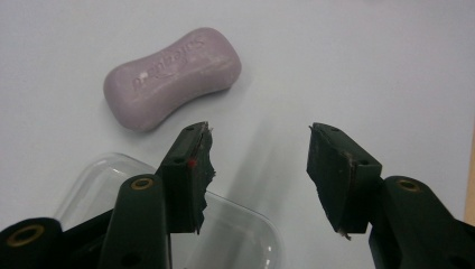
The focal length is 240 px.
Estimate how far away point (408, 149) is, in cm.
17.1
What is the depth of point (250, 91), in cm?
18.7
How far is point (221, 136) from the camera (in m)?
0.17
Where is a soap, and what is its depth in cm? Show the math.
Pixel: (170, 79)
Edge pixels: (111, 110), (231, 45)
Size in pixels = sqrt((231 - 111)^2 + (110 - 45)^2) = 136 px
True size: about 9.1 cm
Distance from the camera = focal length * true size / size in pixels = 240 * 9.1 / 136 = 16.1 cm
